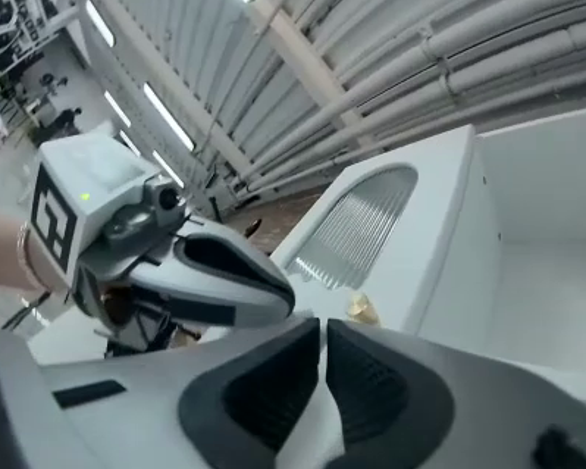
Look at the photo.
Given the point at <441, 324> and the point at <366, 65>, return the one closer to the camera. the point at <441, 324>
Which has the larger distance to the camera, the point at <191, 269> or the point at <162, 144>? the point at <162, 144>
Is the point at <516, 93> set back farther from the camera than the point at <317, 133>? Yes or no? no
From the camera, how far is the point at <290, 8>? about 104.4 cm
how far away is the point at <290, 8> from the point at <516, 93> about 142.4 cm
